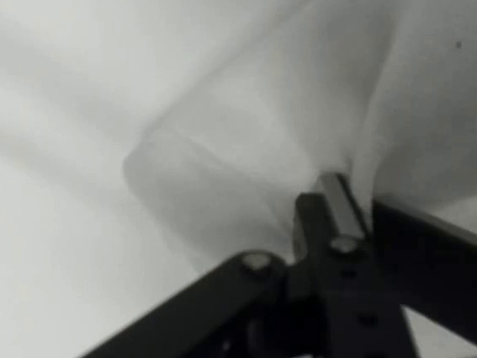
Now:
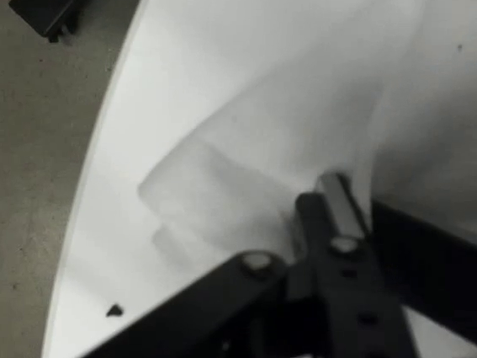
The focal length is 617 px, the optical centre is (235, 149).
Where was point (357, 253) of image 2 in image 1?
on the gripper
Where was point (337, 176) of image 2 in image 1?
moved
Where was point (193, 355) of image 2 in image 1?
on the gripper
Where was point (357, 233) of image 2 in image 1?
on the gripper
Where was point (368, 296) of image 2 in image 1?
on the gripper
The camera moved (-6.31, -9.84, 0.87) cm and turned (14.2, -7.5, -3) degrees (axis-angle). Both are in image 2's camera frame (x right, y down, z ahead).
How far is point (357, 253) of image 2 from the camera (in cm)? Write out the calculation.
Same point in image 1: it moves with the camera, so can't triangulate
Depth by eye ≈ 11.8 cm
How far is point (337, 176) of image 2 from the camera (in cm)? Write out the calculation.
Same point in image 1: it moved, so can't triangulate
Depth by eye ≈ 16.0 cm
